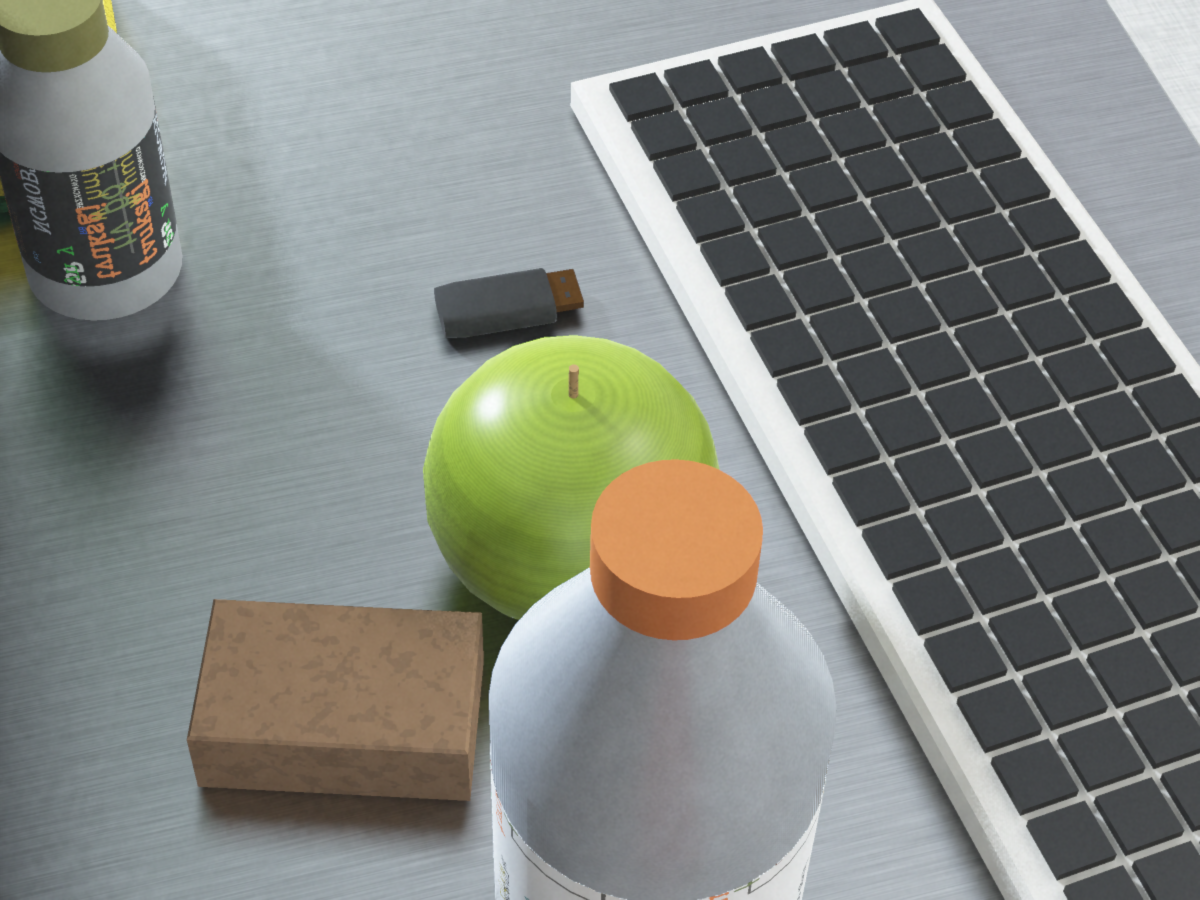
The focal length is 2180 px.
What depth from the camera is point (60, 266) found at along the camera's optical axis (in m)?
0.639

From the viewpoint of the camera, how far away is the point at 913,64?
0.711 metres

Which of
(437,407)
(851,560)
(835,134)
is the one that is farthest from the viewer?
(835,134)

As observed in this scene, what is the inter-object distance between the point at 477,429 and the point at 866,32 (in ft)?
0.810

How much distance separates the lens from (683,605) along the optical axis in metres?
0.373

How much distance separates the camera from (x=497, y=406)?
21.64 inches

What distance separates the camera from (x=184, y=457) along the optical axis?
0.624m

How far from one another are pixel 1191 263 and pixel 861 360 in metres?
0.125

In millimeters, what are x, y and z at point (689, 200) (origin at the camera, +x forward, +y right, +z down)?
(669, 27, -77)

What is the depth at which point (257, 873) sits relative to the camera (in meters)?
0.543

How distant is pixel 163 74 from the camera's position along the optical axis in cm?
72.5

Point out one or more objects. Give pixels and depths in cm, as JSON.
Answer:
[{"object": "box", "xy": [338, 700], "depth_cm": 54.6}]

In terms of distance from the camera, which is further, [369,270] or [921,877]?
[369,270]

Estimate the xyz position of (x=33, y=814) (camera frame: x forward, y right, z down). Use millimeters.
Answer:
(552, -143, 92)

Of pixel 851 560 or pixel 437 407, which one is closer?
pixel 851 560

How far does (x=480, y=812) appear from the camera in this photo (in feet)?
1.820

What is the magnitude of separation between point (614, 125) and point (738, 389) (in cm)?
11.2

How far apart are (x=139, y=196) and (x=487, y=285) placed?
0.346 ft
